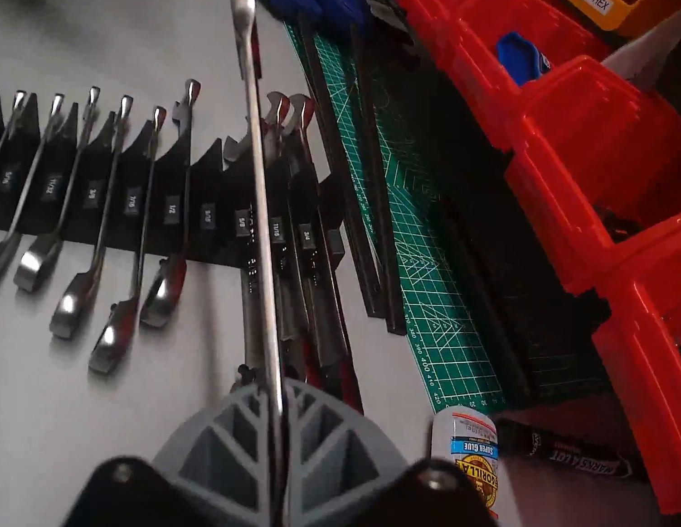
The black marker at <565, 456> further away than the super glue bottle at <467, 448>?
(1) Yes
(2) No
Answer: 1
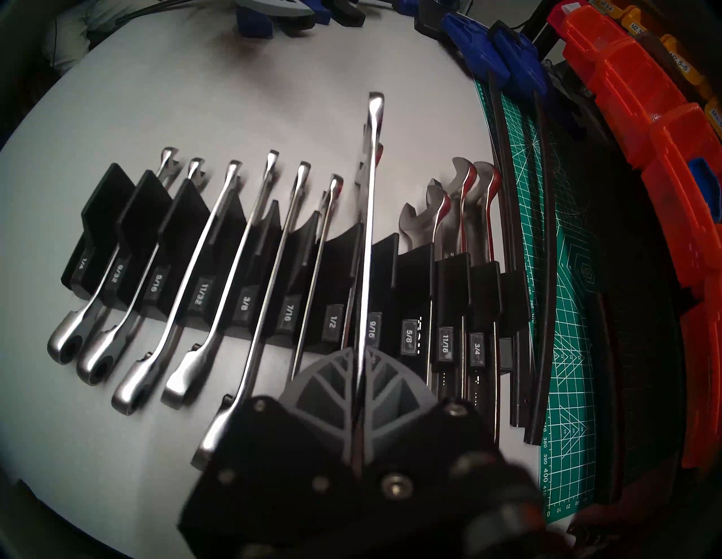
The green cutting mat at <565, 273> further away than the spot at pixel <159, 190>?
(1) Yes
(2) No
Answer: 1
